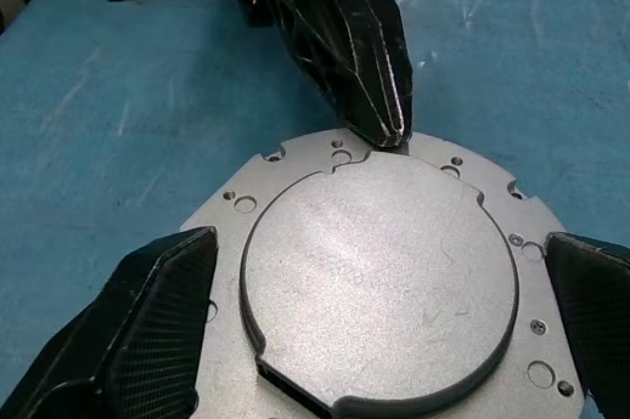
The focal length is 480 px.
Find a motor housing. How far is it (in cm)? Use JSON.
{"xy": [384, 304], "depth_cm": 8.7}
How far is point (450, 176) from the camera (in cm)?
10.7
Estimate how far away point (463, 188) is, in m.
0.105
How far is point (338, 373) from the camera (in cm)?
7.9
